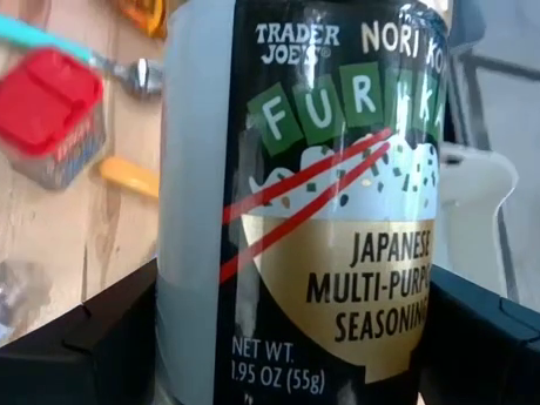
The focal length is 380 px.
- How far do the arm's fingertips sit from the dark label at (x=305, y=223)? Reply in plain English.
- Straight-line range from the fingertips to the dark label at (x=305, y=223): 5.0 centimeters.
